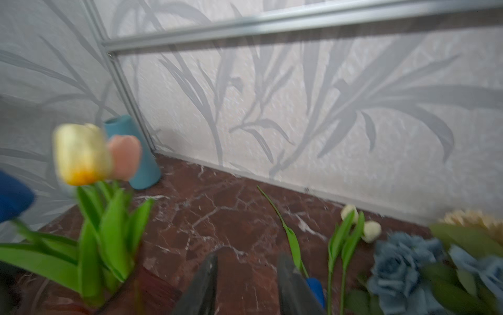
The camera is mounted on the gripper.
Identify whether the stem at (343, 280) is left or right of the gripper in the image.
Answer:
right
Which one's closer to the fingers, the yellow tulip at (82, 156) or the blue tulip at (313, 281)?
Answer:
yellow tulip
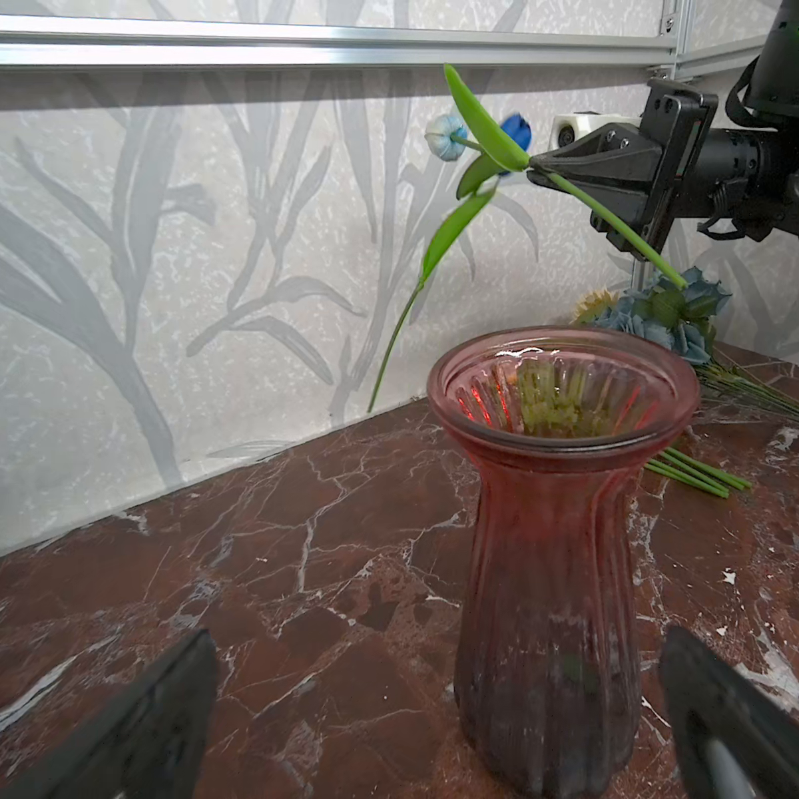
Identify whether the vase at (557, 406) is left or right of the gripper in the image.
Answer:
right
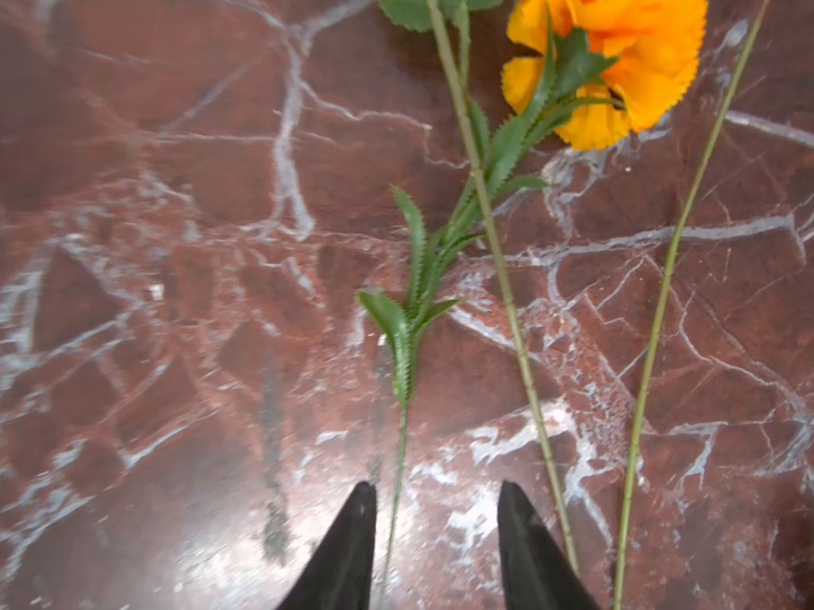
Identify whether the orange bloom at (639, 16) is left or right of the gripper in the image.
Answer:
right
